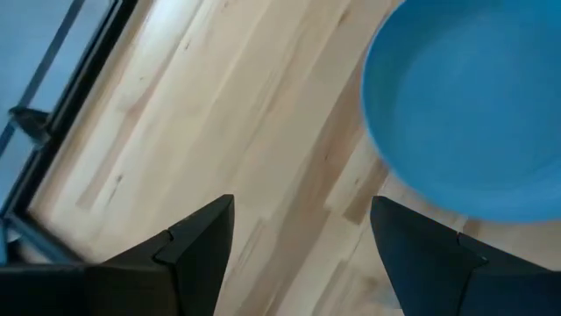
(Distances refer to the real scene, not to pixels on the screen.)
### I want to know how far the spot at pixel (3,138) is from the spot at pixel (47,219).
1754 mm.

### I'd like to know which is nearer the camera: the spot at pixel (429,127) or the spot at pixel (47,219).
The spot at pixel (429,127).

### How far back from the spot at pixel (488,20) is the spot at pixel (3,138) along the optical axis?
1303 mm.

### how far away is the spot at pixel (403,17) from the camera in this shot
303 mm.

